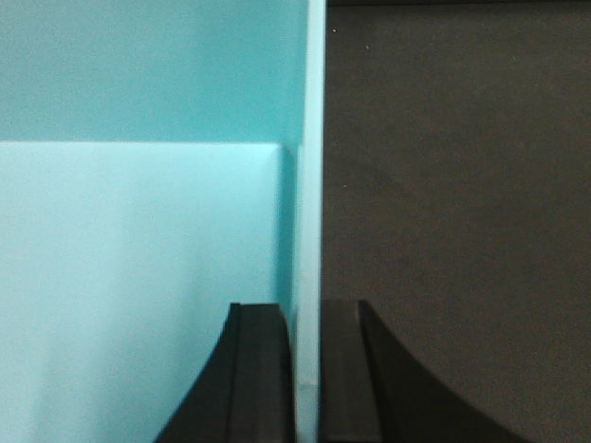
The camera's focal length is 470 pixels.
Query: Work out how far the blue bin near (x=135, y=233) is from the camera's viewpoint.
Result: About 0.216 m.
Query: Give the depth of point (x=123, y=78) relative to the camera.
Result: About 0.230 m.
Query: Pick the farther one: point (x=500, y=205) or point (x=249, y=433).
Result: Point (x=500, y=205).
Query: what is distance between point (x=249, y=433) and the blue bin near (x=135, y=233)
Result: About 0.157 m.
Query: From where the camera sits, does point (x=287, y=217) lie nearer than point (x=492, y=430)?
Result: Nope.
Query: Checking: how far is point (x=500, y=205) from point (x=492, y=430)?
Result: About 0.539 m.
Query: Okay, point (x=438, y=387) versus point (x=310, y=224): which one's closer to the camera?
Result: Point (x=438, y=387).
